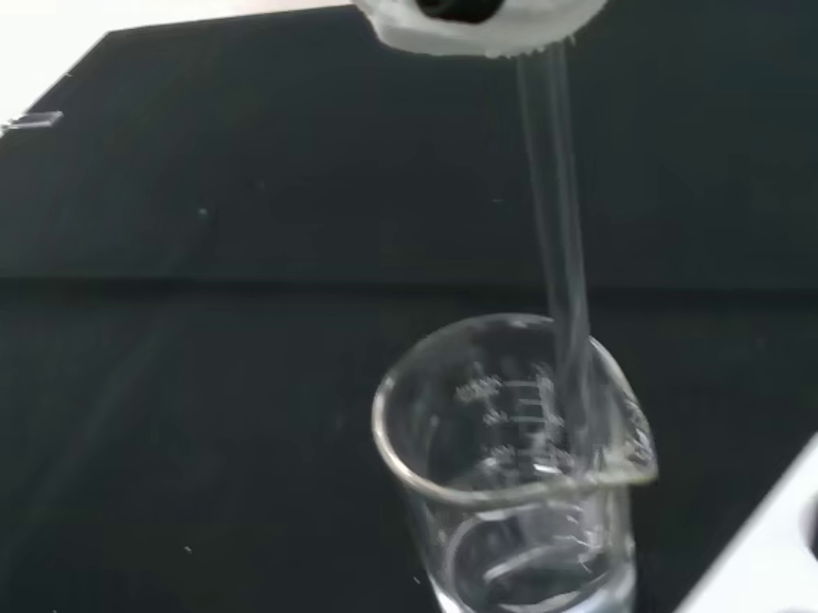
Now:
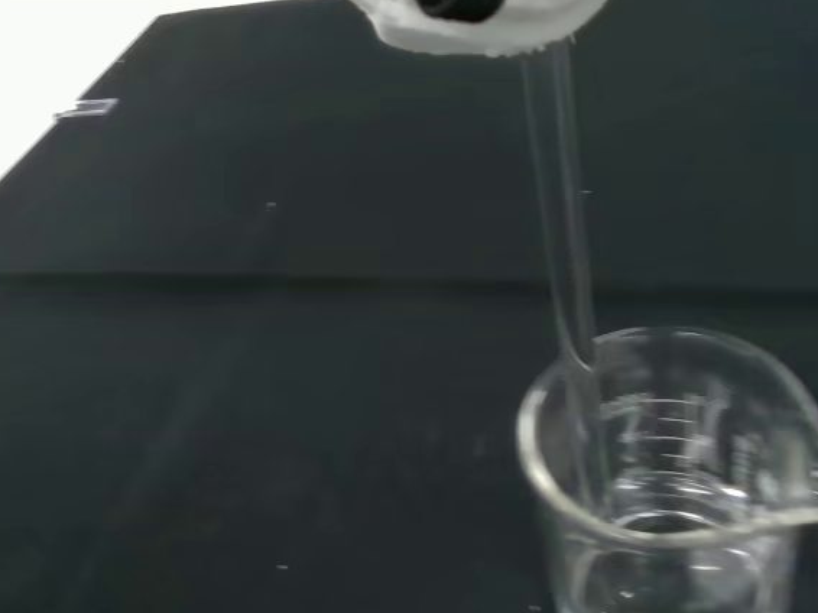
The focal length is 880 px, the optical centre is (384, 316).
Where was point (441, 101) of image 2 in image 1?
[369, 112]
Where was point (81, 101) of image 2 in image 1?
[27, 114]
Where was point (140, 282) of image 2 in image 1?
[75, 287]
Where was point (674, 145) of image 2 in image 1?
[579, 152]
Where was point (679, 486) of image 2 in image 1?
[540, 463]
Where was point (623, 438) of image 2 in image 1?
[487, 420]
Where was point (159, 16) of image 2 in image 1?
[110, 32]
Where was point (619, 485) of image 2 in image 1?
[486, 463]
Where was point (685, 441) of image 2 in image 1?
[543, 421]
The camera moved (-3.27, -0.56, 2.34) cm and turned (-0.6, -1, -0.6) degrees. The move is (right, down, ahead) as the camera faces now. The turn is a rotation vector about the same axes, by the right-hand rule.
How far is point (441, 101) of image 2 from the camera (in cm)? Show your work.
Same point in image 1: (369, 112)
Lens distortion: small
Without the rotation = (369, 112) rotated by (0.6, 1, 0.6) degrees = (387, 102)
Shift in x = 387 - 441 = -54 px
Pixels from centre = 387 - 384 = 3 px
Depth = (focal length * move right - pixels from centre * move ahead) / shift = (880 * (-3.27) - 3 * 2.34) / (-54) = (-2877.6 - 7.02) / (-54) = -2884.62 / (-54) = 53.4 cm
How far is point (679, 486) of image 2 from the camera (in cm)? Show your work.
Same point in image 1: (540, 463)
Lens distortion: small
Without the rotation = (540, 463) rotated by (0.6, 1, 0.6) degrees = (554, 456)
Shift in x = 554 - 679 = -125 px
Pixels from centre = 554 - 384 = 170 px
Depth = (focal length * move right - pixels from centre * move ahead) / shift = (880 * (-3.27) - 170 * 2.34) / (-125) = (-2877.6 - 397.8) / (-125) = -3275.4 / (-125) = 26.2 cm
